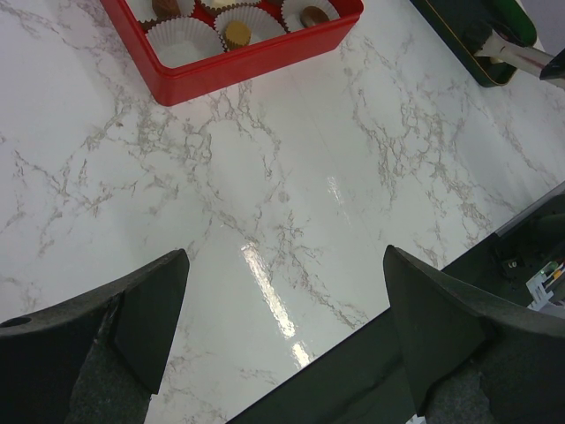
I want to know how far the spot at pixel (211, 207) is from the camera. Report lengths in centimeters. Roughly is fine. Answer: Approx. 35 cm.
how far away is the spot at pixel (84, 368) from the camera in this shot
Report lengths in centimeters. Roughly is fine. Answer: Approx. 7 cm.
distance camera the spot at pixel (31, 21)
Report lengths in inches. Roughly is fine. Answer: Approx. 12 in.
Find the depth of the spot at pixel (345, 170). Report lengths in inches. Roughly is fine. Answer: Approx. 16 in.
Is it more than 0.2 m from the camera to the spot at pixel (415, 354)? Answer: No.
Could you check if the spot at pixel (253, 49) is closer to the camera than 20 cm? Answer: No.
